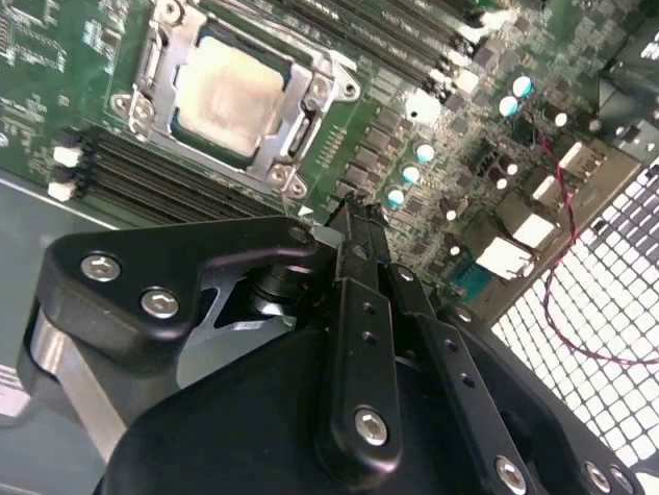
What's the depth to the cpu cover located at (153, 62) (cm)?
Roughly 17.9 cm.

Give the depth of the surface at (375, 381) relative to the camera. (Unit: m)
Looks like 0.071 m.

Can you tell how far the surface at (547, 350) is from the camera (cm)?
Approximately 17.3 cm.

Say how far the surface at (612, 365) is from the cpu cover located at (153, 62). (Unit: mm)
Just about 218 mm.

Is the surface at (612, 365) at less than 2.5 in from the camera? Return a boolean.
false

